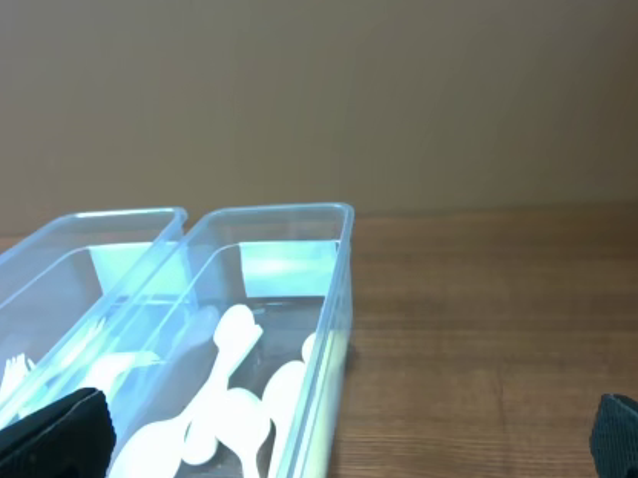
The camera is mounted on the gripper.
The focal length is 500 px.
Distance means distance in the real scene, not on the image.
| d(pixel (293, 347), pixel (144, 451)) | 13.1cm |
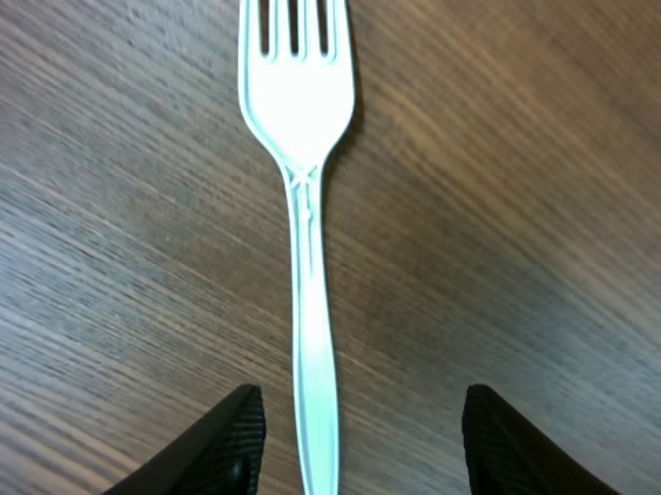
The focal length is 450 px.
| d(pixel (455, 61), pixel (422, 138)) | 2.2cm |
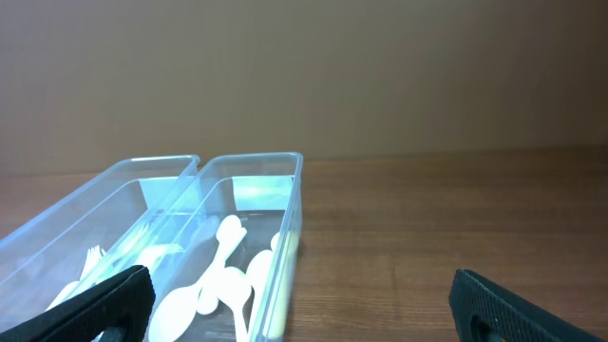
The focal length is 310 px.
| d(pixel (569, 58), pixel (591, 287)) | 41.2cm |
